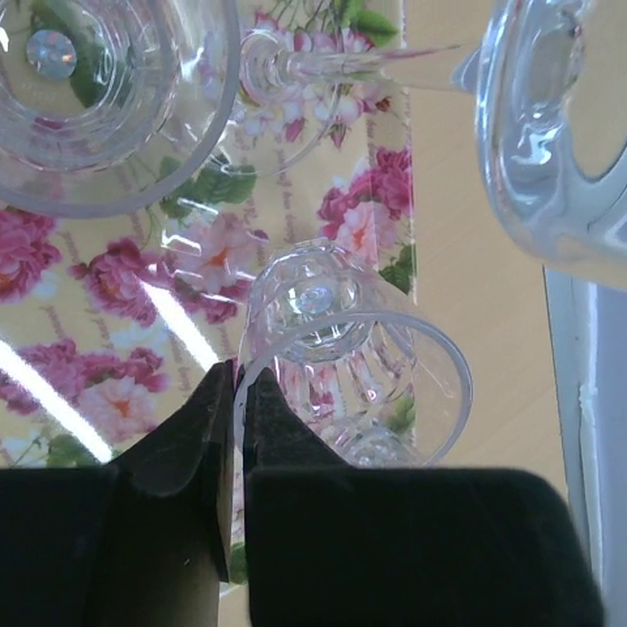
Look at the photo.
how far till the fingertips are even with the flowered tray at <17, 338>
2.7 centimetres.
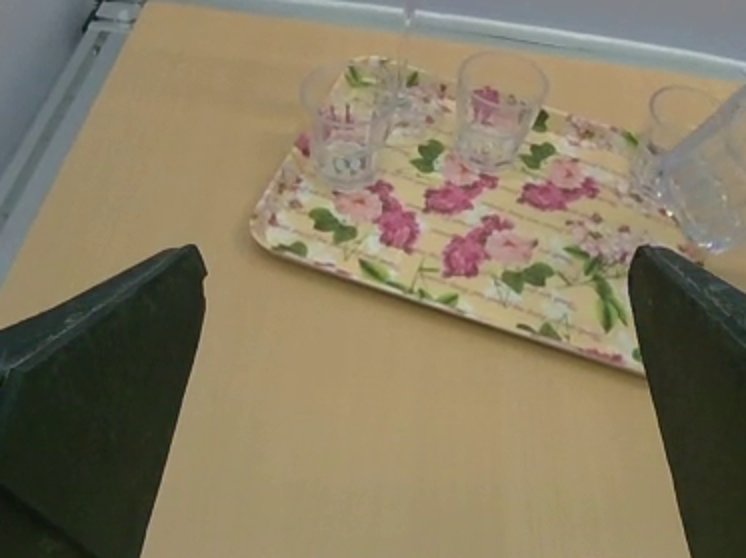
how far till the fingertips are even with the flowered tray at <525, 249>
21.6 centimetres.
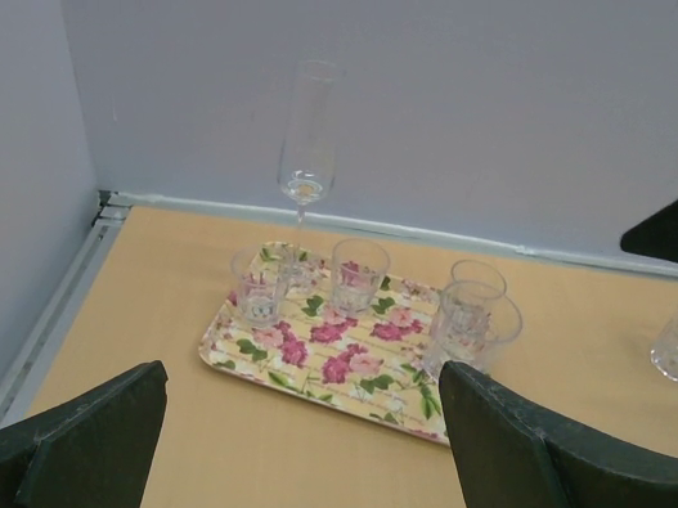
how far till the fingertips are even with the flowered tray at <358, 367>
21.1 centimetres.
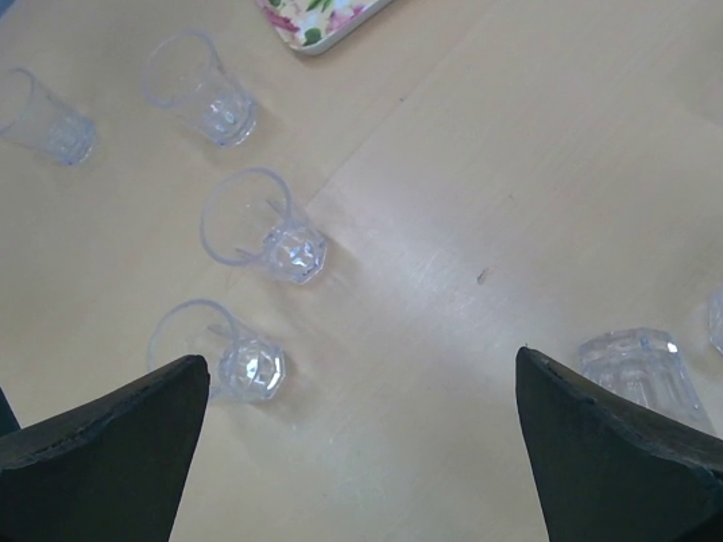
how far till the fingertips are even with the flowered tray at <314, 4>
39.3 centimetres.
